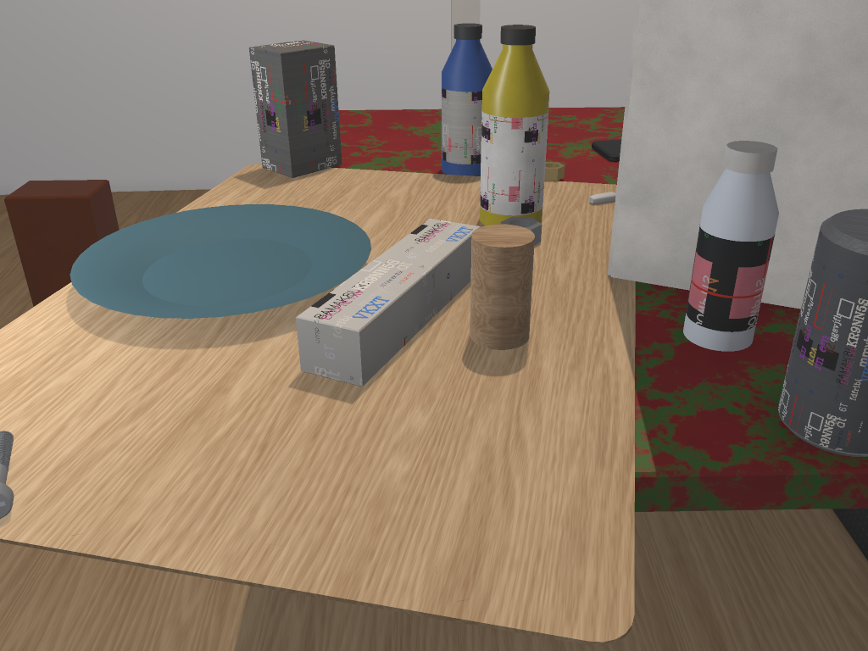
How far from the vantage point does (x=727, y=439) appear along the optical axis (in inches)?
17.54

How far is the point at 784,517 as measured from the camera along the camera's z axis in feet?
4.582

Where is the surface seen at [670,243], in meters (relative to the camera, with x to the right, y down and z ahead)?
(0.182, -0.063, 0.605)

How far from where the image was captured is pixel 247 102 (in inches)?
115.30

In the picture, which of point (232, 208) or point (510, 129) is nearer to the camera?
point (510, 129)

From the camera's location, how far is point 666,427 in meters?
0.456

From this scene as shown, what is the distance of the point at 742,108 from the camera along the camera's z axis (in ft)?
1.779

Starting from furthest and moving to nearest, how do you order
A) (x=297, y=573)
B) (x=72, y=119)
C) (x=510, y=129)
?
(x=72, y=119)
(x=510, y=129)
(x=297, y=573)

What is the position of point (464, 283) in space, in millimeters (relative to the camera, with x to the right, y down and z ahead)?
(24, -33, 620)

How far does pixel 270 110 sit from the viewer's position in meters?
0.865

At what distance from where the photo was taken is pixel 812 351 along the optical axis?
42.1 centimetres

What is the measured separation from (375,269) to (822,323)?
28.7 centimetres

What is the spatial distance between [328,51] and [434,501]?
2.013 feet

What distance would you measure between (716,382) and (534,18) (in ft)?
8.616

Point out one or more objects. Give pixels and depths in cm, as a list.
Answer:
- plate (220, 261): 66.2 cm
- bottle (514, 131): 68.8 cm

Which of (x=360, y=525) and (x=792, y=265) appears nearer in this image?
(x=360, y=525)

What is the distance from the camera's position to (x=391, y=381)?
49.9cm

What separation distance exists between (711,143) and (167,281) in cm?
42.6
